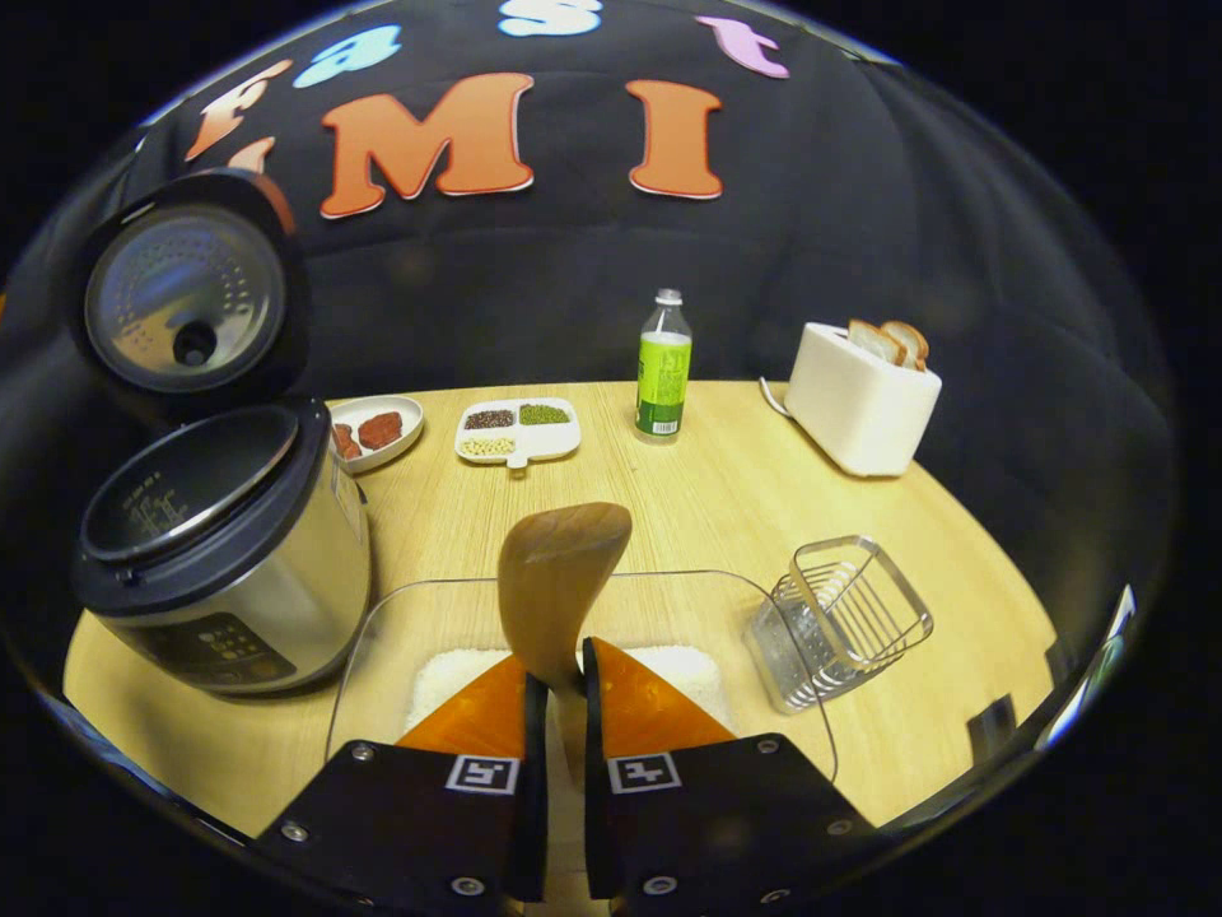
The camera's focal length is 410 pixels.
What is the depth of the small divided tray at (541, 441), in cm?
51.6
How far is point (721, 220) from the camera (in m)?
0.52
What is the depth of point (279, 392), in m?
0.27
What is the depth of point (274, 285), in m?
0.21
